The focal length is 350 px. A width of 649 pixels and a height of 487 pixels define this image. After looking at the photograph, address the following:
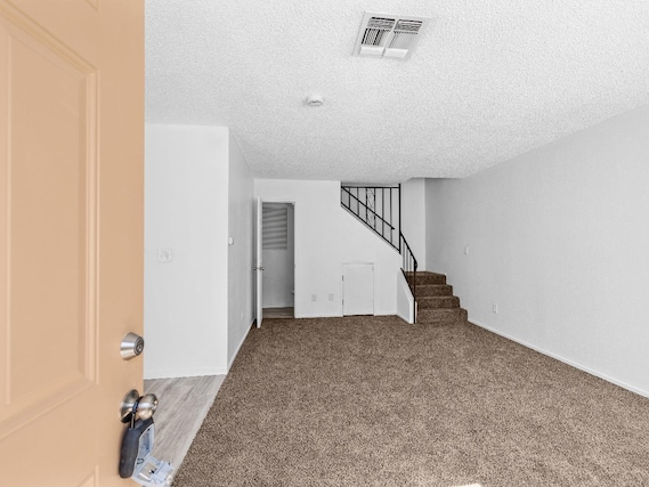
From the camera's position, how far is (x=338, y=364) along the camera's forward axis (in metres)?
3.78

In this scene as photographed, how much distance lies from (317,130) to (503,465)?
10.1 ft

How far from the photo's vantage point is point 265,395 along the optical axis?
296 cm

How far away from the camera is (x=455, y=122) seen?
10.9ft

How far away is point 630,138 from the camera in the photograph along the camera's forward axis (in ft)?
10.00

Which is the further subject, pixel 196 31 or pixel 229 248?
pixel 229 248

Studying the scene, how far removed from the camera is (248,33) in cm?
196

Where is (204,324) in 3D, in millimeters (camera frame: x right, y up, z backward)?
(-1176, -799, -3521)

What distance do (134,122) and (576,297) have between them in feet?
13.9

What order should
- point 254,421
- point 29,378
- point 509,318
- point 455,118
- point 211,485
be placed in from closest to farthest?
1. point 29,378
2. point 211,485
3. point 254,421
4. point 455,118
5. point 509,318

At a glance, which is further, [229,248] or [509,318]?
[509,318]

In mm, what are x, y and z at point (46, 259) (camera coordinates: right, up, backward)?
(-405, -23, -527)

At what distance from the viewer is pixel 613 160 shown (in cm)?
322

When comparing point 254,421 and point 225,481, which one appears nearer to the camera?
point 225,481

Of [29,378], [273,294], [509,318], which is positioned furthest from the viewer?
[273,294]

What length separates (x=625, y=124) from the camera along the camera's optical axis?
122 inches

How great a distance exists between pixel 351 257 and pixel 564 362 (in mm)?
3566

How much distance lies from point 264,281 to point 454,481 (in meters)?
5.83

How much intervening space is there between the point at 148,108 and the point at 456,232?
507 centimetres

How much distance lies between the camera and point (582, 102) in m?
2.84

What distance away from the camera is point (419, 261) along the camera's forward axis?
752 cm

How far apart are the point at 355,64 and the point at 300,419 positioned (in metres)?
2.45

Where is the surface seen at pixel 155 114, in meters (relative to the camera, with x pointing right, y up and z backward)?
(-1.50, 1.15, -3.19)
